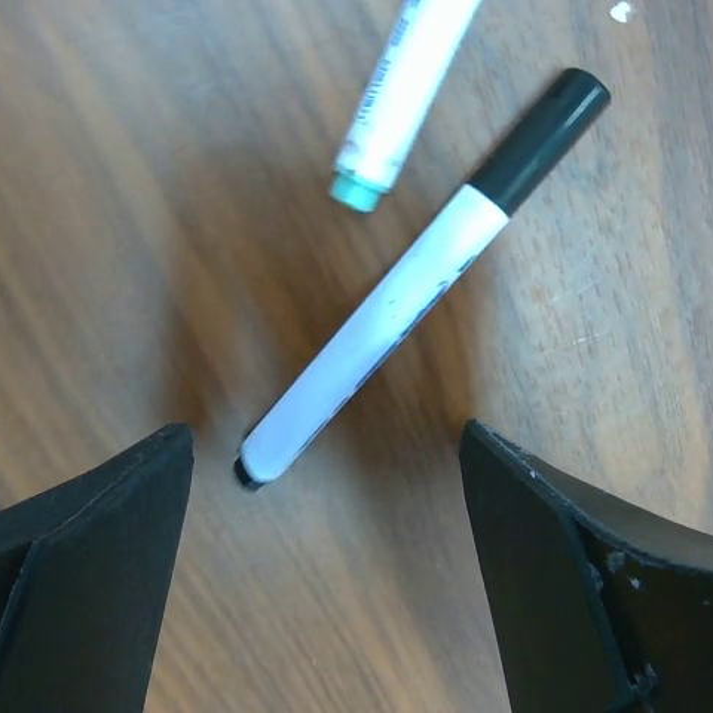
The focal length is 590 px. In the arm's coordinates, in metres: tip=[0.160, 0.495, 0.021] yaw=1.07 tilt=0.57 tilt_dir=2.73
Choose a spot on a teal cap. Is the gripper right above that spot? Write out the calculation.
Teal cap: at (363, 196)
Going straight down, the gripper lands at: (324, 434)
Gap right in the picture ≈ 0.008 m
Gap up in the picture ≈ 0.058 m
Picture right, in the arm's axes = (cos(yaw), sin(yaw)) = (cos(1.07), sin(1.07)) = (0.480, 0.877)
Picture up, in the arm's axes = (-sin(yaw), cos(yaw)) = (-0.877, 0.480)
Move = gap right × picture right + gap up × picture up = 0.008 × (0.480, 0.877) + 0.058 × (-0.877, 0.480) = (-0.047, 0.035) m
Goal = tip + move = (0.160, 0.495) + (-0.047, 0.035) = (0.113, 0.530) m
Length of the move = √((-0.047)² + 0.035²) = 0.059 m
Lined up (within 0.02 m)? 0.059 ≥ 0.02, so no
